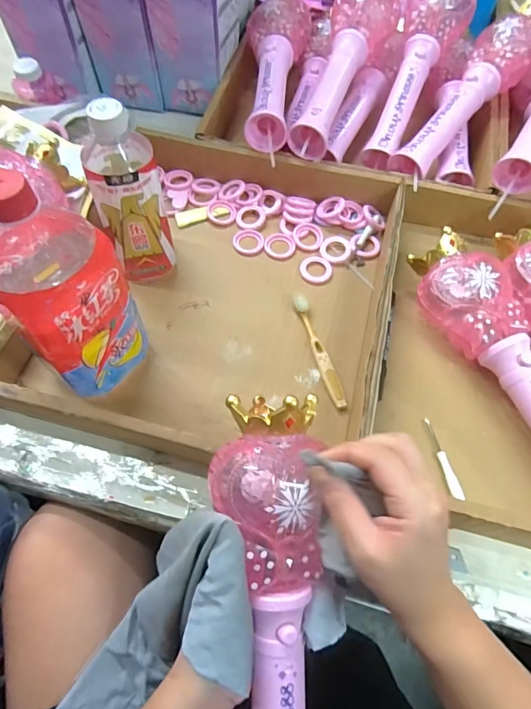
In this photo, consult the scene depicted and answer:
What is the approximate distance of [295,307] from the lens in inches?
18.98

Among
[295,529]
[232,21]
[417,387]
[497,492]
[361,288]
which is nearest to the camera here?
[295,529]

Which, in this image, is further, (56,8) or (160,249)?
(56,8)

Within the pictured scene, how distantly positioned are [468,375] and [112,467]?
0.37 meters

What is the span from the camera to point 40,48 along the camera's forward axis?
573mm

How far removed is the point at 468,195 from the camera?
51.7cm

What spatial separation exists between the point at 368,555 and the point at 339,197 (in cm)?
42.7

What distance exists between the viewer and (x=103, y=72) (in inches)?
24.02

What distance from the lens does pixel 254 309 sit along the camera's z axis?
19.12 inches

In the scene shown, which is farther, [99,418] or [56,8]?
[56,8]

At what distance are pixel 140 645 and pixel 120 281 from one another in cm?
29.6

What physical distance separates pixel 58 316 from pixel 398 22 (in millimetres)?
635

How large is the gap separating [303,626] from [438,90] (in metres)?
0.69

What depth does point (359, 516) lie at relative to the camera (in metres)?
0.26

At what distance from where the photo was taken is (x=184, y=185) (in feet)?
1.87

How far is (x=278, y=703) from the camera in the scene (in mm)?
284

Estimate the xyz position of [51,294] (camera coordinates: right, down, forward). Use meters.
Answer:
(-0.147, -0.041, 0.297)

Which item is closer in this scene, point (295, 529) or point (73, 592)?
point (295, 529)

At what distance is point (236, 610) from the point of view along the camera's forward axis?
27.1 cm

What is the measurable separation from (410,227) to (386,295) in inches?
6.02

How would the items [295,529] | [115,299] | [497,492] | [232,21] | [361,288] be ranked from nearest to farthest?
[295,529], [115,299], [497,492], [361,288], [232,21]

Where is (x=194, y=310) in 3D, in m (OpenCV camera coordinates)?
(-0.079, -0.049, 0.485)

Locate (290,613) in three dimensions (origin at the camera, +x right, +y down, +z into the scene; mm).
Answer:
(17, 175, 294)
